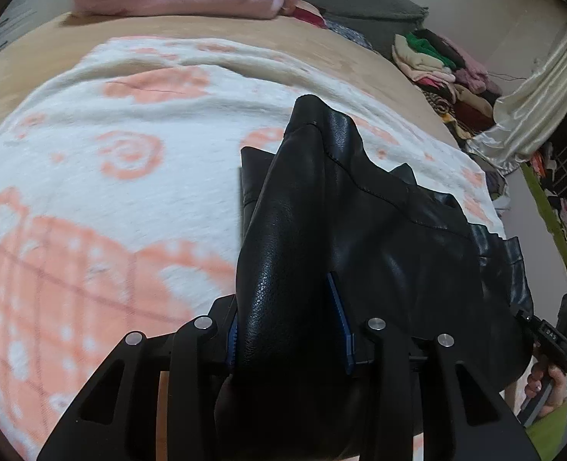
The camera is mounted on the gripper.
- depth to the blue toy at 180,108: Not in frame
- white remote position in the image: No white remote in view
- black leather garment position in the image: 365,227
